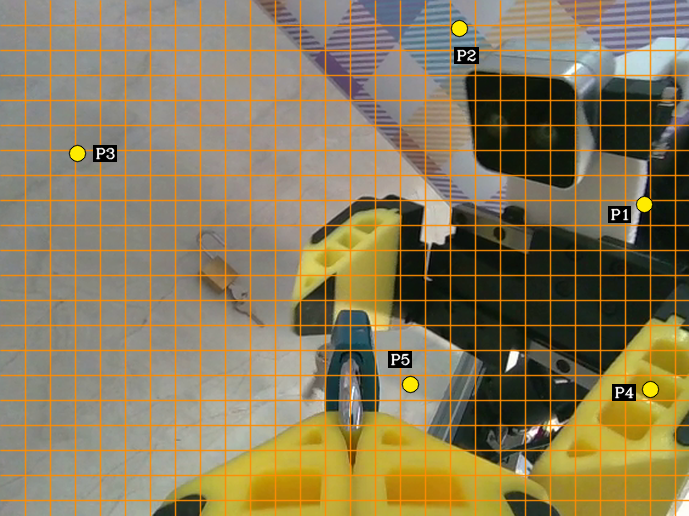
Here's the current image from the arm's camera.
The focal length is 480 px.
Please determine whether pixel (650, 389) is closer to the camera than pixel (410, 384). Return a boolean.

true

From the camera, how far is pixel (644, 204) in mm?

214mm

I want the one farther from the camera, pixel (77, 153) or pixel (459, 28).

pixel (459, 28)

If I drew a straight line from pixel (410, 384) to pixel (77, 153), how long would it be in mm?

351mm

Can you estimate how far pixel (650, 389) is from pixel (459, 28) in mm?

634mm

